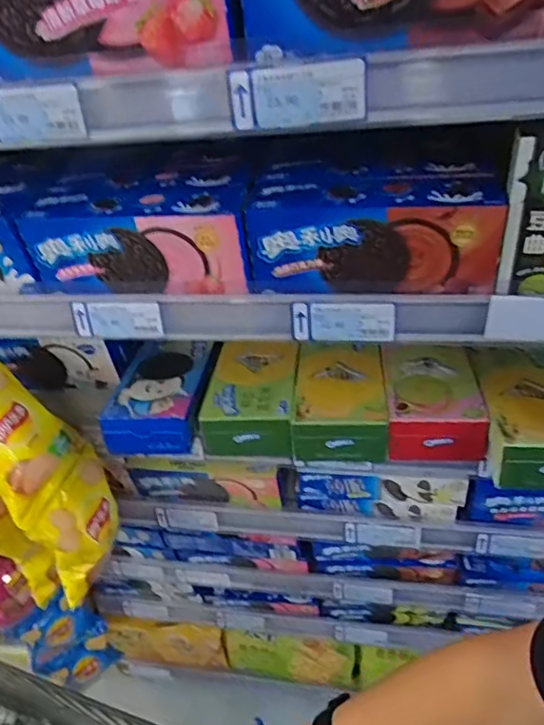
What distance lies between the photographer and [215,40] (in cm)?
38.3

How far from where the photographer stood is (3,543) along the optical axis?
0.662 metres

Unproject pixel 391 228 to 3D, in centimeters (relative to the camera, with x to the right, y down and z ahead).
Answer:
(9.8, -11.0, 46.4)

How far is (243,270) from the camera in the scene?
51.7cm

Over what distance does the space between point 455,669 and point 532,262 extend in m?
0.318

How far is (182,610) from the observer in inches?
42.48

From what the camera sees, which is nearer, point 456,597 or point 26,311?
point 26,311

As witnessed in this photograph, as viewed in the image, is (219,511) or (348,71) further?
(219,511)

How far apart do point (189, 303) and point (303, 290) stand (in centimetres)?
11.2

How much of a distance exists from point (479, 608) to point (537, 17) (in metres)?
0.792

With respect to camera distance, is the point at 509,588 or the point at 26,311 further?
the point at 509,588

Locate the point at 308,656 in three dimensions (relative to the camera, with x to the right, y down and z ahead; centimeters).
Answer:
(7.2, 58.2, 111.7)

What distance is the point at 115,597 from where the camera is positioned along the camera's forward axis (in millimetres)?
1103

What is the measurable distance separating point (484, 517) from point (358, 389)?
0.273 metres

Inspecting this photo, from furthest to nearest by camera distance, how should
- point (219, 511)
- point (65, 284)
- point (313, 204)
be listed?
point (219, 511) → point (65, 284) → point (313, 204)

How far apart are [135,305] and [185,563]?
54.8 cm

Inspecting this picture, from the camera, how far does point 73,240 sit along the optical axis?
52.5 centimetres

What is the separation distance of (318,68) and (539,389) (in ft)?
1.285

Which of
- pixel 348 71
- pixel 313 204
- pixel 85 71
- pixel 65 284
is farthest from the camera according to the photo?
pixel 65 284

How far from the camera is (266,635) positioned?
3.554 feet

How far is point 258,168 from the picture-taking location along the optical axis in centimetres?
54.8

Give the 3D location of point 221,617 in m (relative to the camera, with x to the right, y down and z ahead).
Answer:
(-0.096, 0.482, 1.066)

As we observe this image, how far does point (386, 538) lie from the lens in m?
0.768
